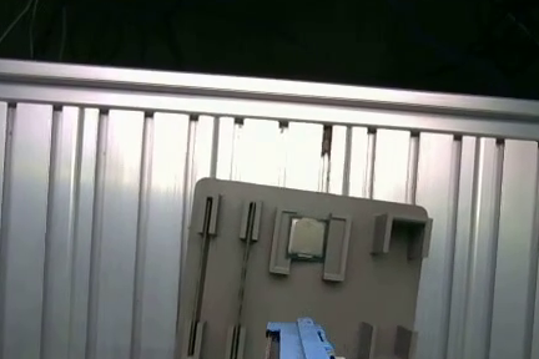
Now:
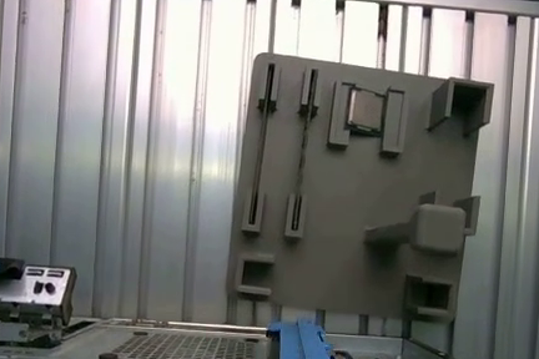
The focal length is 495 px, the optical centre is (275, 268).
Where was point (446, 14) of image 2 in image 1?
[390, 134]
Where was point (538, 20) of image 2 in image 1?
[484, 139]
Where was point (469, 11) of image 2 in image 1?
[414, 131]
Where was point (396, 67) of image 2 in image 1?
[339, 189]
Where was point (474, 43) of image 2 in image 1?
[419, 162]
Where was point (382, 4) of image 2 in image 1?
[326, 124]
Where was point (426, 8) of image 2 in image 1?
[370, 128]
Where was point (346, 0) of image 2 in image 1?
[289, 121]
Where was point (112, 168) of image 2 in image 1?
[55, 294]
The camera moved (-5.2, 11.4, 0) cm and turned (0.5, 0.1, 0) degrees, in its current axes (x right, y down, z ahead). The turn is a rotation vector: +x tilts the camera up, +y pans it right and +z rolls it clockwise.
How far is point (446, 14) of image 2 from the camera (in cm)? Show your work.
Same point in image 1: (390, 134)
Lens distortion: small
With the camera's turn undone = (390, 134) rotated by (-0.5, -0.1, 0) degrees = (389, 139)
Parallax in y = 139 - 14 = 125 px
Pixels from centre = 139 - 268 = -129 px
Depth = (focal length * move down - pixels from centre * move ahead) / parallax = (495 * 11.4 - (-129) * 0) / 125 = (5643 - 0) / 125 = 5643 / 125 = 45.1 cm
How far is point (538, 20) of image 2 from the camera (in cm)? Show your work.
Same point in image 1: (484, 139)
Lens distortion: small
With the camera's turn undone = (484, 139) rotated by (-0.5, -0.1, 0) degrees = (483, 144)
Parallax in y = 144 - 20 = 124 px
Pixels from centre = 144 - 268 = -124 px
Depth = (focal length * move down - pixels from centre * move ahead) / parallax = (495 * 11.4 - (-124) * 0) / 124 = (5643 - 0) / 124 = 5643 / 124 = 45.5 cm
